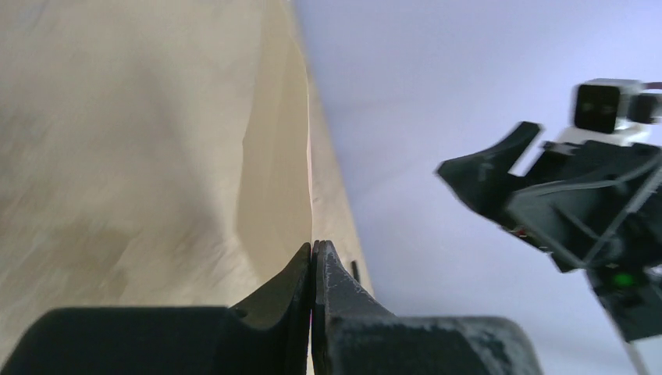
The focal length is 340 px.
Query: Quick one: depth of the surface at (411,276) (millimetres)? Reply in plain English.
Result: I'd estimate 767 mm.
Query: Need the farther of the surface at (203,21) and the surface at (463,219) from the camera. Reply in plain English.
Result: The surface at (463,219) is the farther one.
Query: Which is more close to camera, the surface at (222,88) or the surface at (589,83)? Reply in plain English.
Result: The surface at (589,83) is in front.
